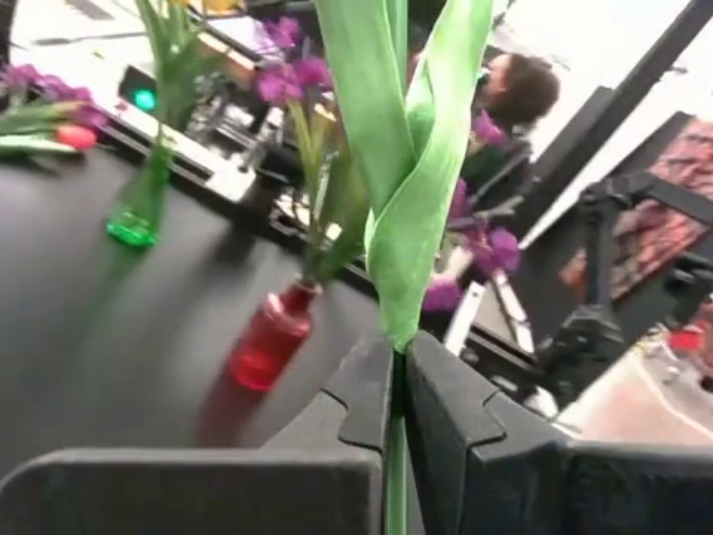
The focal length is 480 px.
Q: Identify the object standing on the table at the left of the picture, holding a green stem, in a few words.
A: A green glass vase
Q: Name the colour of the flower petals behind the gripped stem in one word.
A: Purple
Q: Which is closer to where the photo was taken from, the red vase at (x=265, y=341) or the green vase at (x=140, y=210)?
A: the red vase
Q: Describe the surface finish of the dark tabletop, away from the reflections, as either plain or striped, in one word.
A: Plain
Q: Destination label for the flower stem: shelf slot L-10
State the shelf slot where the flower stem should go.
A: Shelf slot L-10
